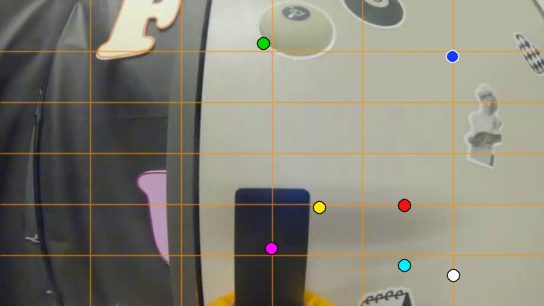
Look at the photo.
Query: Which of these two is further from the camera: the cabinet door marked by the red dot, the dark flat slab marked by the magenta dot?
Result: That would be the cabinet door.
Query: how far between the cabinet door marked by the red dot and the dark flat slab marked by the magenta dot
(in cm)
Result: I'd say 7.4 cm.
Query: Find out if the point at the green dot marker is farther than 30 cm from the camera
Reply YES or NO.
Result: NO
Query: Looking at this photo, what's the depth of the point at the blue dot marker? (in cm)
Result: Its depth is about 14.6 cm.
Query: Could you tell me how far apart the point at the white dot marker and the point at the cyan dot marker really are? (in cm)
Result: roughly 4.2 cm
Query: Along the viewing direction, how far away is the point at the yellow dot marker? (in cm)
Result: The point at the yellow dot marker sits about 13.0 cm away.
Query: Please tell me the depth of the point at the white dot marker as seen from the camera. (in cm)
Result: Depth: 13.2 cm.
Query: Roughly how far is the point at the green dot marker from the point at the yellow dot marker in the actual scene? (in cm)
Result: Estimated: 9.9 cm.
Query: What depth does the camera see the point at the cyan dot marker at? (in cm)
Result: It's about 13.0 cm away.
